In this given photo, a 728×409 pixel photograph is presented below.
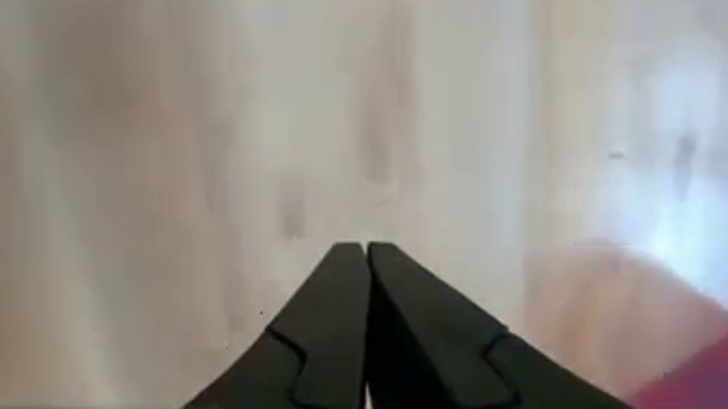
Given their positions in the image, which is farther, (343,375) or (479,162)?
(479,162)

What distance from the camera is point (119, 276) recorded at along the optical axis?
0.147 metres

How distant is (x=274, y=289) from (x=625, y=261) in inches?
5.80

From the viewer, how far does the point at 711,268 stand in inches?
12.05

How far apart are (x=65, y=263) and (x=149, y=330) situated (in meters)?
0.027

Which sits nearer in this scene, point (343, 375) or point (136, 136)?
point (343, 375)

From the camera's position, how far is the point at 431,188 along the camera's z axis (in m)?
0.194

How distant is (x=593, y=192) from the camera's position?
238mm

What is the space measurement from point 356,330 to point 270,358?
1.1cm

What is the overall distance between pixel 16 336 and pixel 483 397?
110 mm

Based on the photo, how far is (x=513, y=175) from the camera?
0.212 metres

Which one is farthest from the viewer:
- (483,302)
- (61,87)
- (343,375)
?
(483,302)

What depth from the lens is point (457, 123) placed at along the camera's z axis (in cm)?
19.1

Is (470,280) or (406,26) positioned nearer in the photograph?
(406,26)

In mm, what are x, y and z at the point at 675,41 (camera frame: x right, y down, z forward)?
(101, -54, 236)

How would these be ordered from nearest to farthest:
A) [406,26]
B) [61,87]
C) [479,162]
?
[61,87] < [406,26] < [479,162]

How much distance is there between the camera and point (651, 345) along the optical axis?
29.8 centimetres

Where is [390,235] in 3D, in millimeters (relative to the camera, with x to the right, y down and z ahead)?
(7, 8, 191)

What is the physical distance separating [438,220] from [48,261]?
10.5 centimetres

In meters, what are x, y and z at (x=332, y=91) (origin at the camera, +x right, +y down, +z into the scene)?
(-0.008, -0.027, 0.163)

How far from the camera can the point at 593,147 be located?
230 mm

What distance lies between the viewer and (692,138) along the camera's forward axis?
0.862 feet

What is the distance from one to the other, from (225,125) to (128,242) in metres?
0.032
